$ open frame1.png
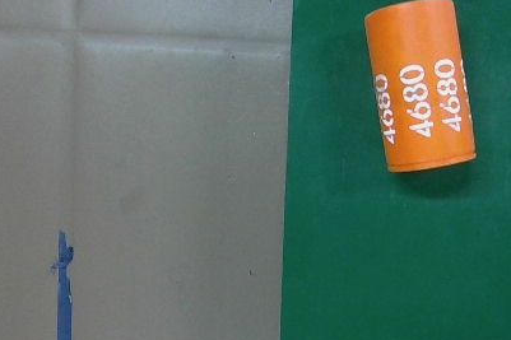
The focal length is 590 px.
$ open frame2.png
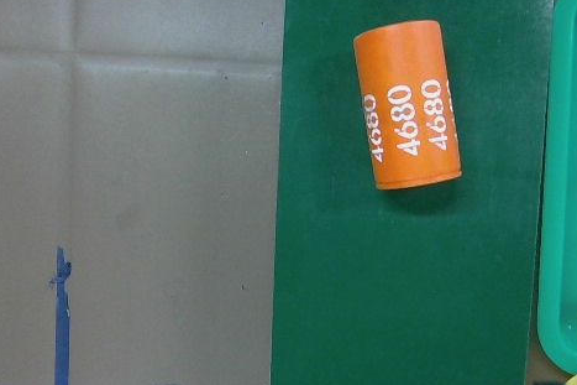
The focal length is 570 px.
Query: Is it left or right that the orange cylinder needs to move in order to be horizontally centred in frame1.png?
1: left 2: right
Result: 1
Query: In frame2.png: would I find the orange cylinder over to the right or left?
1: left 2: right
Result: 2
